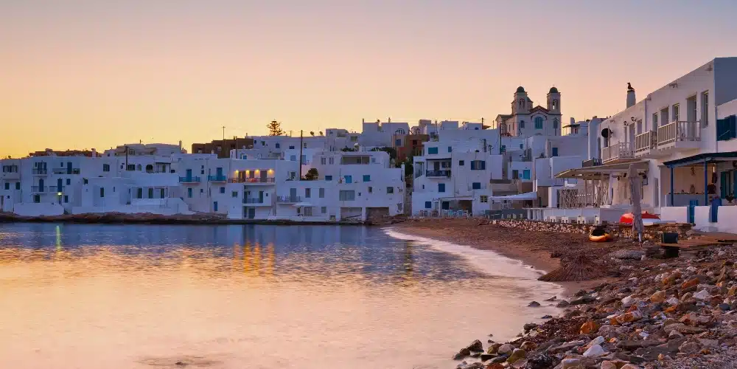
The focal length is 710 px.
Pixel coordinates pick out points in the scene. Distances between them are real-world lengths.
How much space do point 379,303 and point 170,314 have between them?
5541 millimetres

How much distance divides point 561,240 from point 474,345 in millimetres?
22169

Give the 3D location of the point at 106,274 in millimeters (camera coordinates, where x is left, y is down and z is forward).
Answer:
(10718, 3693, 29062)

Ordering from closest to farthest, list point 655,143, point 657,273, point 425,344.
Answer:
point 425,344 → point 657,273 → point 655,143

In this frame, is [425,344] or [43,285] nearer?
[425,344]

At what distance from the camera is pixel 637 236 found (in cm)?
2641

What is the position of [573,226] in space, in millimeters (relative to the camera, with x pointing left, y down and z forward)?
(-10237, 2084, 35562)

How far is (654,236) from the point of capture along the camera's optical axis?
24.8m

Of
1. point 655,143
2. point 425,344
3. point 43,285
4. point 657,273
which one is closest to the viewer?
point 425,344

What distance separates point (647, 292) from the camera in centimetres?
1402

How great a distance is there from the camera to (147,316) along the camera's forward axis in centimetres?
1817

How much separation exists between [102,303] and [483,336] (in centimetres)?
1185

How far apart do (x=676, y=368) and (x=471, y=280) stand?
16785 mm

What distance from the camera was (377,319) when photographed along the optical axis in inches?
666

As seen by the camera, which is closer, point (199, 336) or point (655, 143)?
point (199, 336)

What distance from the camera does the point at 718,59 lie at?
90.6 feet

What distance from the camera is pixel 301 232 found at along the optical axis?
7156 centimetres

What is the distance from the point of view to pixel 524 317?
52.6 feet

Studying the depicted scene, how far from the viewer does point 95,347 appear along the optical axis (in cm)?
1440

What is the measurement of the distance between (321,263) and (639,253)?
629 inches

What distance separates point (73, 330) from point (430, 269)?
1598 centimetres

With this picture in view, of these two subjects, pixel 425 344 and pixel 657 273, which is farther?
pixel 657 273

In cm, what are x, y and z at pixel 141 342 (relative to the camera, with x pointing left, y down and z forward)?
(473, 329, 1479)
